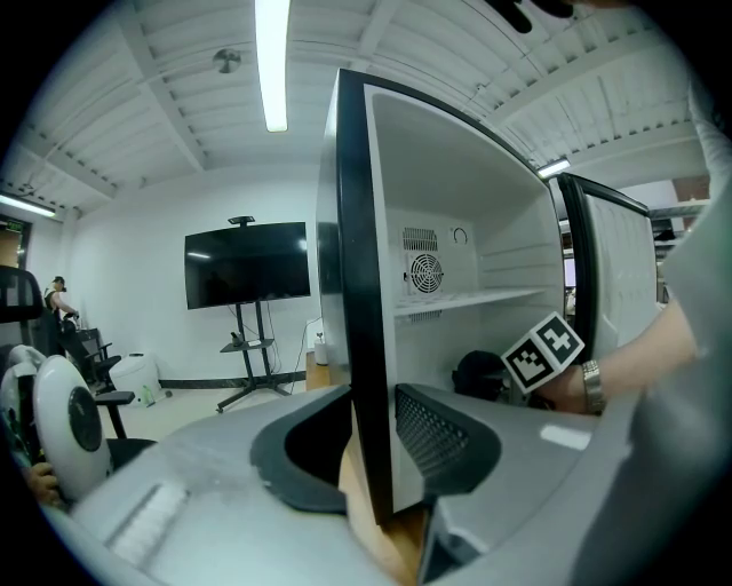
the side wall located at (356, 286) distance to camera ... 96 mm
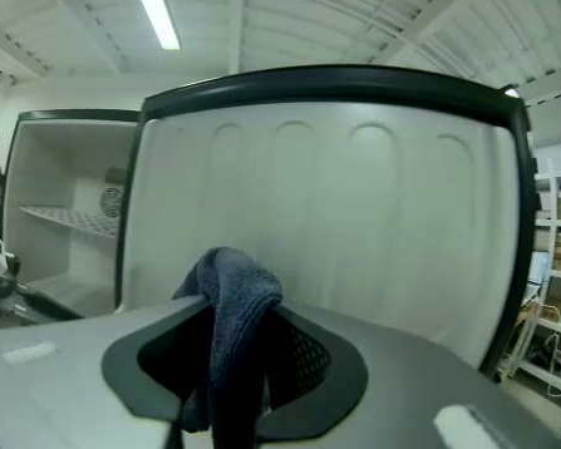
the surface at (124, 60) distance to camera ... 1517 mm
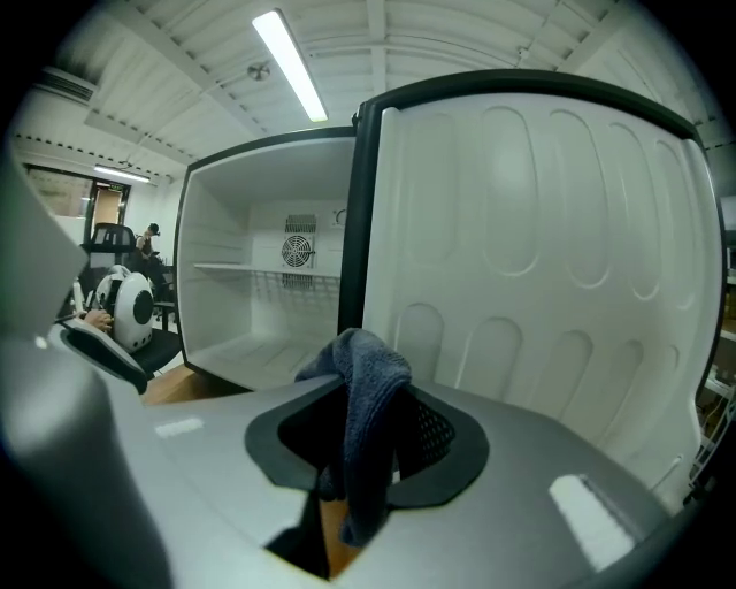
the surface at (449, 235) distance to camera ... 125 mm
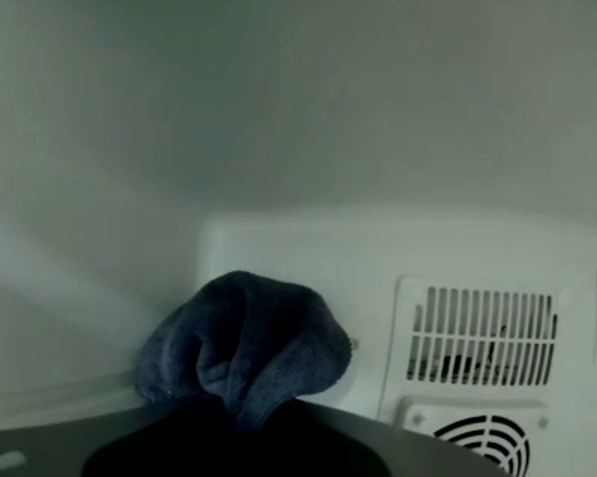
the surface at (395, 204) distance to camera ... 114 mm
